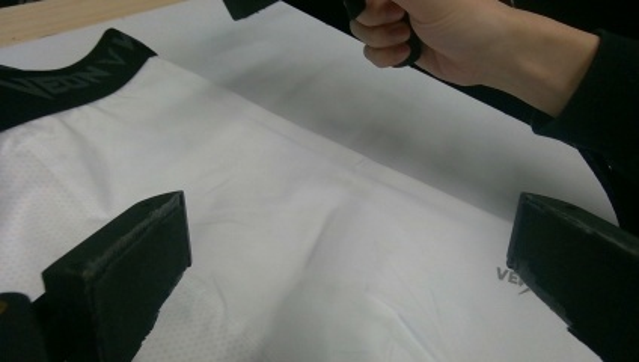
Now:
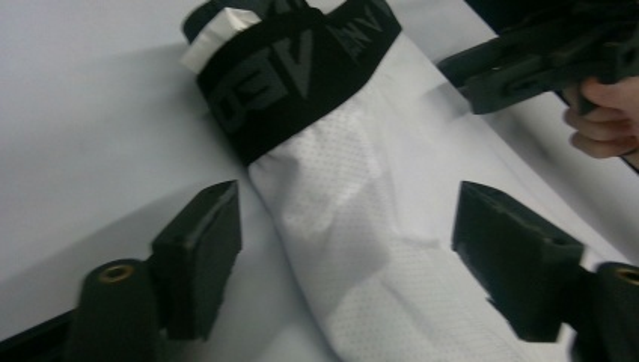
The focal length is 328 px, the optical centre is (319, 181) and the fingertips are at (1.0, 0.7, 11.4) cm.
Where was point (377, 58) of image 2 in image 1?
[114, 86]
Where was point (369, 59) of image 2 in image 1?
[95, 90]
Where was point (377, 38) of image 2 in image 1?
[119, 70]
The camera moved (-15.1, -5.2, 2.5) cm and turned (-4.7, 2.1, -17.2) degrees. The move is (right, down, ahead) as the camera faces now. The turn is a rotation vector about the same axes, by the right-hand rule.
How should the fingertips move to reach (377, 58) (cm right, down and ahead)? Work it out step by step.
Match in image 1: (114, 86)
Lens distortion: small
Corrected for the turn = (114, 86) rotated by (4.7, -2.1, 17.2) degrees = (133, -9)
Shift in x = 133 − 377 = -244 px
Pixels from centre = 133 − 319 = -186 px
Depth = (focal length × move right − pixels from centre × move ahead) ÷ shift = (328 × (-15.1) − (-186) × 2.5) ÷ (-244) = (-4952.8 − (-465)) ÷ (-244) = -4487.8 ÷ (-244) = 18.4 cm
Right of the camera = (x − centre x) × depth ÷ focal length = (377 − 319) × 18.4 ÷ 328 = 3.3 cm
Down from the camera = (y − centre y) × depth ÷ focal length = (58 − 181) × 18.4 ÷ 328 = -6.9 cm
From the fingertips = (right, down, depth) − fingertips = (3.3, -6.9, 18.4) − (1.0, 0.7, 11.4) = (2.3, -7.6, 7.0) cm
Between the fingers? no
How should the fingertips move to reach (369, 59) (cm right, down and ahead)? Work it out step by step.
Match in image 1: (95, 90)
Lens distortion: small
Corrected for the turn = (95, 90) rotated by (4.7, -2.1, 17.2) degrees = (112, -11)
Shift in x = 112 − 369 = -257 px
Pixels from centre = 112 − 319 = -207 px
Depth = (focal length × move right − pixels from centre × move ahead) ÷ shift = (328 × (-15.1) − (-207) × 2.5) ÷ (-257) = (-4952.8 − (-517.5)) ÷ (-257) = -4435.3 ÷ (-257) = 17.3 cm
Right of the camera = (x − centre x) × depth ÷ focal length = (369 − 319) × 17.3 ÷ 328 = 2.6 cm
Down from the camera = (y − centre y) × depth ÷ focal length = (59 − 181) × 17.3 ÷ 328 = -6.4 cm
From the fingertips = (right, down, depth) − fingertips = (2.6, -6.4, 17.3) − (1.0, 0.7, 11.4) = (1.6, -7.1, 5.9) cm
Between the fingers? no
